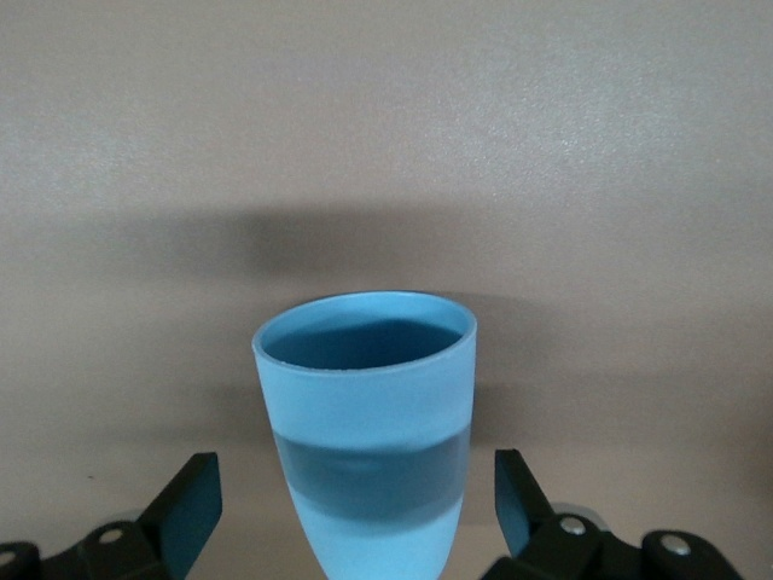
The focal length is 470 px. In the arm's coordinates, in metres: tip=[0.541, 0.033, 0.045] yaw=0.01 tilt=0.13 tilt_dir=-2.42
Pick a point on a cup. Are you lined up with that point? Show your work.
Cup: at (366, 373)
Spot straight below the gripper: (358, 462)
Gap right in the image ~ 0.005 m
Gap up in the image ~ 0.038 m
Image right, in the arm's axes = (cos(yaw), sin(yaw)) = (cos(0.01), sin(0.01)) = (1.000, 0.010)
Image up, in the arm's axes = (-sin(yaw), cos(yaw)) = (-0.010, 1.000)
Move = gap right * image right + gap up * image up = 0.005 * (1.000, 0.010) + 0.038 * (-0.010, 1.000) = (0.005, 0.038) m
Target = tip + move = (0.541, 0.033) + (0.005, 0.038) = (0.546, 0.071) m
Length of the move = sqrt(0.005**2 + 0.038**2) = 0.038 m
Lined up (within 0.02 m)? 0.038 >= 0.02, so no
